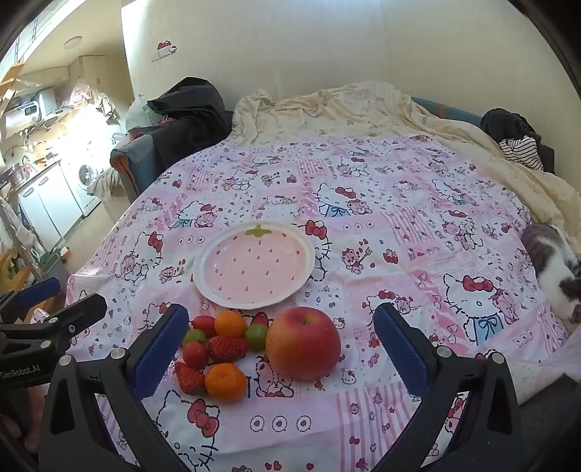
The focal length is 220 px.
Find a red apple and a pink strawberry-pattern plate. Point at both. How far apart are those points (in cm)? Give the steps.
Red apple: pixel (303, 340), depth ≈ 19.8 cm
Pink strawberry-pattern plate: pixel (253, 266), depth ≈ 38.0 cm
Gap in the image plane ≈ 8.6 cm
Depth gap = 38.0 − 19.8 = 18.2 cm
Distance = √(gap in the image plane² + depth gap²) = √(8.6² + 18.2²) = 20.1 cm
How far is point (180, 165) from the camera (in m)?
0.624
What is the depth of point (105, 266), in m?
0.378
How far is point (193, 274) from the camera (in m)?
0.336
